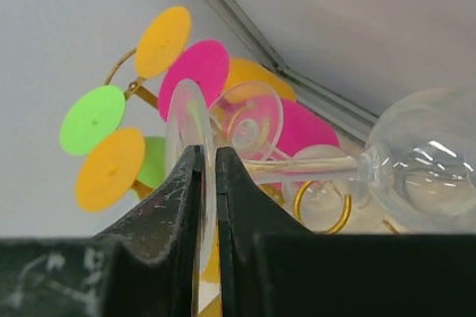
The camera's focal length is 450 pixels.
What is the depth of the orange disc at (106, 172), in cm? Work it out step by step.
Physical size ≈ 7.3 cm
Endpoints: (78, 201), (143, 136)
Size in pixels = √((143 − 78)² + (201 − 136)²) = 92 px
Depth = focal length × physical size / size in pixels = 450 × 7.3 / 92 = 35.7 cm
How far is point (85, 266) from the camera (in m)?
0.03
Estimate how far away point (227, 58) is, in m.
0.33
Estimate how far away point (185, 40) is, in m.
0.38
